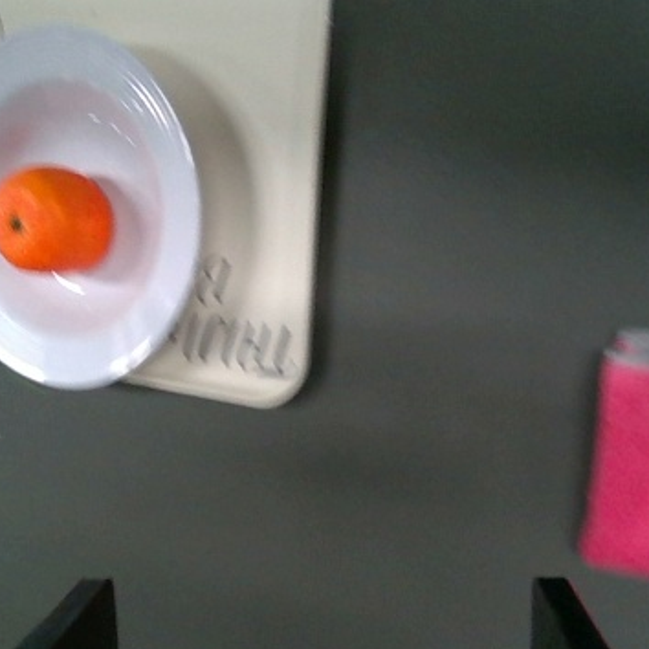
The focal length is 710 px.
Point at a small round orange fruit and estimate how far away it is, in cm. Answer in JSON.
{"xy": [52, 222], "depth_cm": 42.1}
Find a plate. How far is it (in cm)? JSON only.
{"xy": [61, 98], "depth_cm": 46.5}
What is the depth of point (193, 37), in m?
0.425
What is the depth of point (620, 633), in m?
0.382
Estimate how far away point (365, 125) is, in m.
0.395
